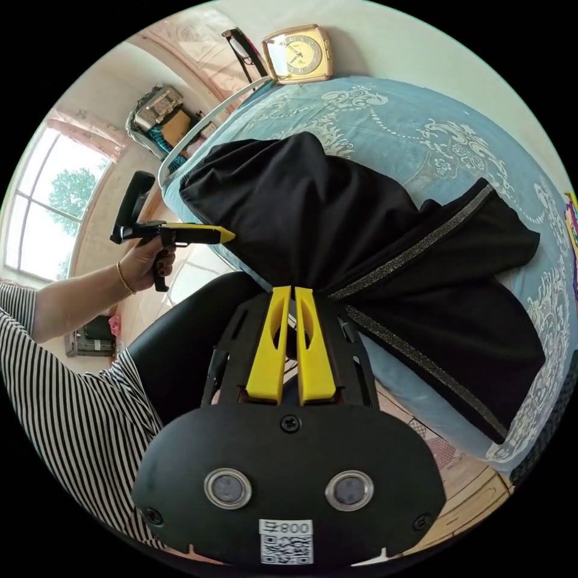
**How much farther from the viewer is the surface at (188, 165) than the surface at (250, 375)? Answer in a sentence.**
The depth of the surface at (188, 165) minus the depth of the surface at (250, 375) comes out to 0.399 m.

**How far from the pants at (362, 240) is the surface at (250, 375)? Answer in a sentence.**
The distance of the surface at (250, 375) from the pants at (362, 240) is about 0.180 m.

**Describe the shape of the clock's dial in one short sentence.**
The clock's dial is round.

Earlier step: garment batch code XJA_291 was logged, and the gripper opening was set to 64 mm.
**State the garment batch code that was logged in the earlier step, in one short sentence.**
The garment batch code logged was XJA_291.

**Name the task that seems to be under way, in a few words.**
Folding or arranging a black garment

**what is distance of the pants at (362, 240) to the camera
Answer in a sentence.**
The z-distance from the camera to the pants at (362, 240) is 0.178 m.

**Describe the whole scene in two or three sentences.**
A black garment with glittery grey stripes lies on a bed with a blue patterned cover, with a yellow-tipped gripper in front of it. A person in a striped top holds another yellow-tipped gripper on the left. A window with pink curtains and a gold-coloured clock are in the background.

